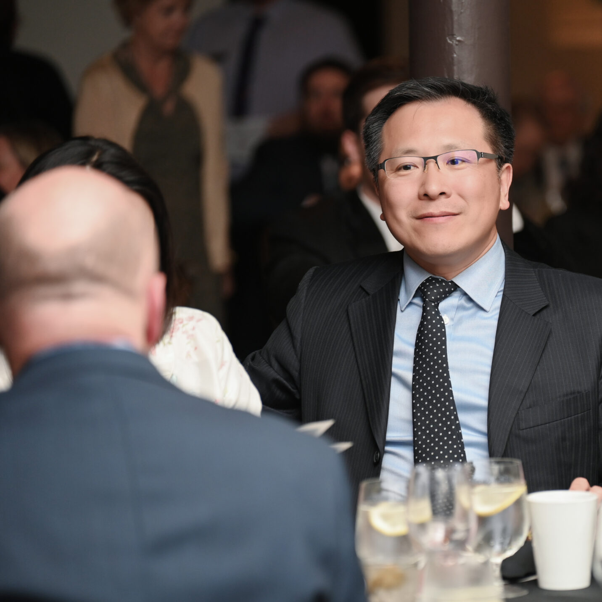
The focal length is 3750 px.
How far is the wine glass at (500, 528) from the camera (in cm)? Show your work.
Opposite edges: (499, 458), (506, 597)
Real span ≈ 16.4 cm
Span in the image = √((506 − 499)² + (597 − 458)²) = 139 px
Distance from the camera = focal length × real span / span in the image = 3750 × 16.4 / 139 = 442.4 cm
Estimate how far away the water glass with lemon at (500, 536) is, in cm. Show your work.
Opposite edges: (499, 457), (506, 598)
Real span ≈ 16.6 cm
Span in the image = √((506 − 499)² + (598 − 457)²) = 141 px
Distance from the camera = focal length × real span / span in the image = 3750 × 16.6 / 141 = 441.5 cm
